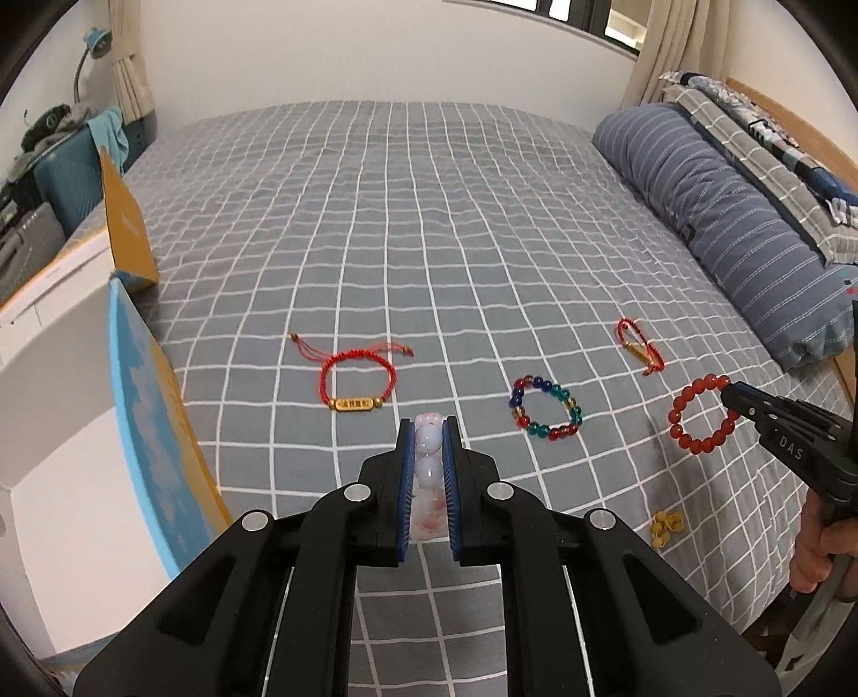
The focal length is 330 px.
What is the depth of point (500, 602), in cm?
17.1
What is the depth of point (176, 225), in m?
0.422
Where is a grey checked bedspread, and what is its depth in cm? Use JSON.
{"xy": [481, 238], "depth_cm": 44.5}
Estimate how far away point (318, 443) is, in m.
0.232
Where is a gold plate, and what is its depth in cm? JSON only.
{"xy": [353, 402], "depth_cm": 25.2}
